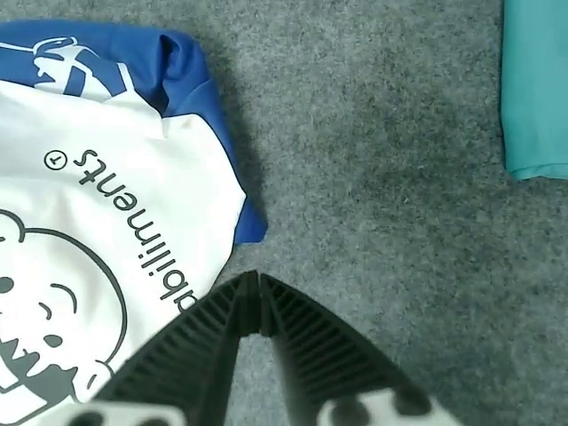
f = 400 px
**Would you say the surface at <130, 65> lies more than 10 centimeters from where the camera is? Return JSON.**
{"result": true}

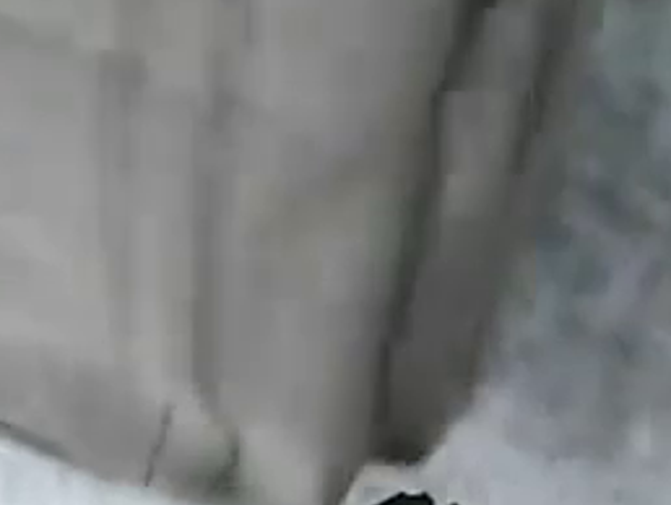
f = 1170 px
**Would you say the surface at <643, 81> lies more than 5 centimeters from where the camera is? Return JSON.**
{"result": true}

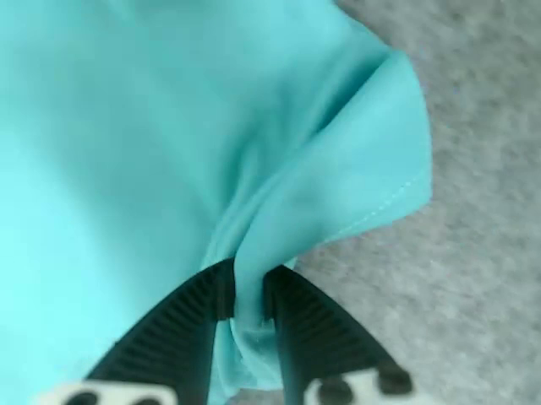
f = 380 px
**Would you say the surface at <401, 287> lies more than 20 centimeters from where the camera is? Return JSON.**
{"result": false}

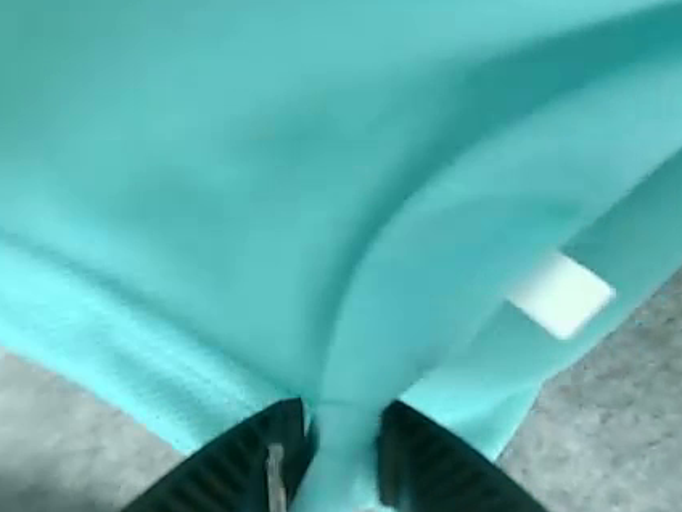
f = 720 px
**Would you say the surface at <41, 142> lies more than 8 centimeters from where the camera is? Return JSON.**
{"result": true}

